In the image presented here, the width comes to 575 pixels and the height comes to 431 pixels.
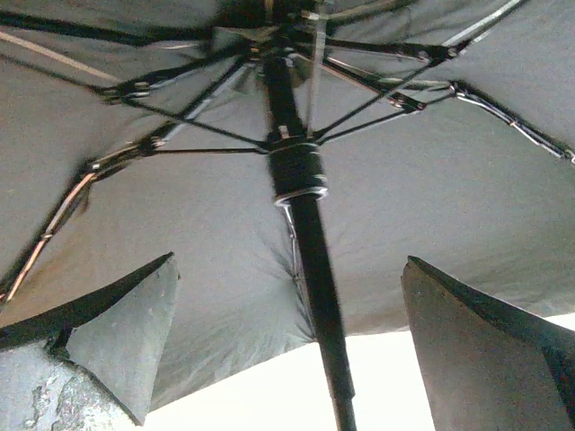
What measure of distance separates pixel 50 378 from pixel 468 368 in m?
0.09

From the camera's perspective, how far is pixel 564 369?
0.06 meters

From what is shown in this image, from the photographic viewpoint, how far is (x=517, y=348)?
0.07 m

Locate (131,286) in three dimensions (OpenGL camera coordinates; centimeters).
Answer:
(-4.4, -2.0, -10.9)

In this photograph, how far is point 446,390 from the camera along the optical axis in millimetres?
107

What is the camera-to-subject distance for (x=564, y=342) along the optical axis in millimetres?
72

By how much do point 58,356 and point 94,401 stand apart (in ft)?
0.07

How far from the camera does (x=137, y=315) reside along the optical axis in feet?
0.36

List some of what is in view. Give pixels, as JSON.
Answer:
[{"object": "shaft", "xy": [311, 261]}, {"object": "runner", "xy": [297, 171]}]

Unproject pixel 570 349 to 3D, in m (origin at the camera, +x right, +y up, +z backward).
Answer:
(0.050, -0.024, -0.067)

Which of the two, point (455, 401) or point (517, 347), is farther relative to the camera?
point (455, 401)

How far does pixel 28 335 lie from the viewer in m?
0.08

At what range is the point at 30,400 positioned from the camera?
0.216 feet

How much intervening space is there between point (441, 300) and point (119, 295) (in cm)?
8.9

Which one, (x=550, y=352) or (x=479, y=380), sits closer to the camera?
(x=550, y=352)

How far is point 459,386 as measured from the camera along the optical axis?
0.325ft
